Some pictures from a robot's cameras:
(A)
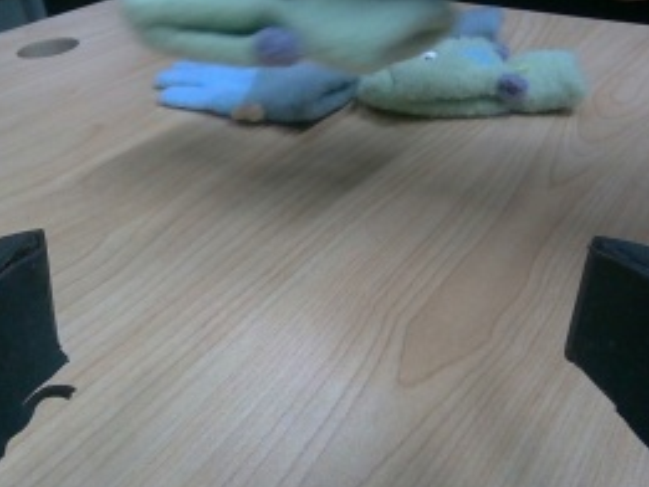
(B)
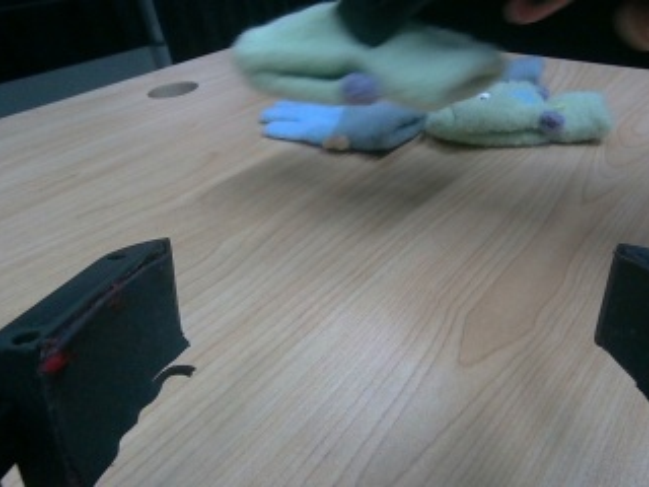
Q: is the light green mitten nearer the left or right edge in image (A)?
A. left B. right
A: B
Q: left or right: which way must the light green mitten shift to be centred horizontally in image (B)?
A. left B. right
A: A
